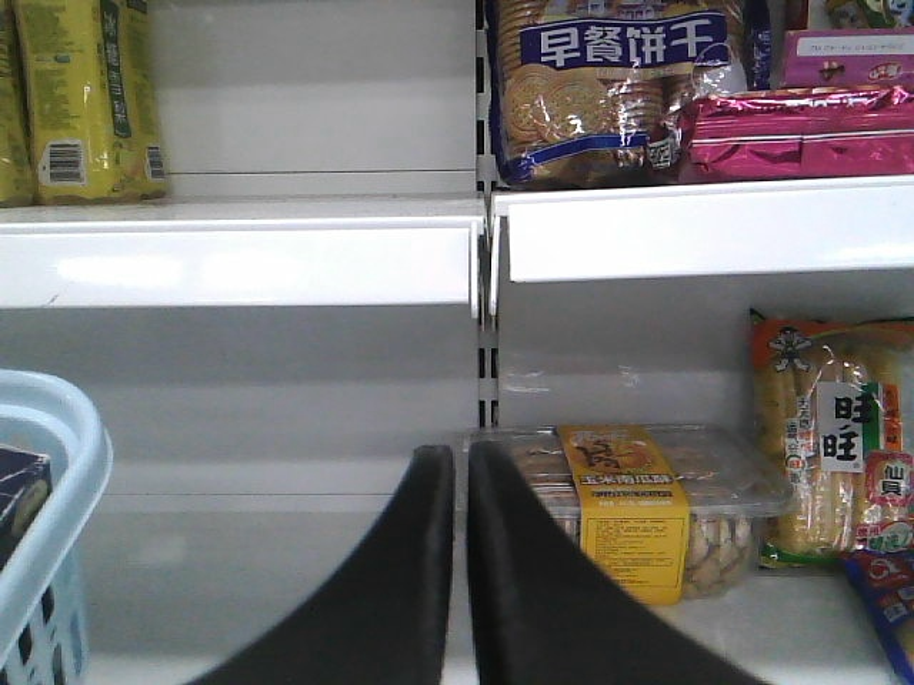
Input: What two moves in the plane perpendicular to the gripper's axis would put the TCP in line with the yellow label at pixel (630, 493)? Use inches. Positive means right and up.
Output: [4.8, -8.3]
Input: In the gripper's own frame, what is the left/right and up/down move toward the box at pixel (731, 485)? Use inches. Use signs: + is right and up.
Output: [7.7, -8.5]
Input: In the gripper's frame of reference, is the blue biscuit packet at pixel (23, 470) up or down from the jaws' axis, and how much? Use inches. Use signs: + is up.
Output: -2.6
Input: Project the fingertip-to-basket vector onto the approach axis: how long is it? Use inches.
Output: 6.0
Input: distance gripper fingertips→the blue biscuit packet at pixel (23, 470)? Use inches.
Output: 7.7
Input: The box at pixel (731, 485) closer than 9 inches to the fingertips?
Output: no
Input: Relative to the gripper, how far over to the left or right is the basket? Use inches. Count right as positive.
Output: -6.3
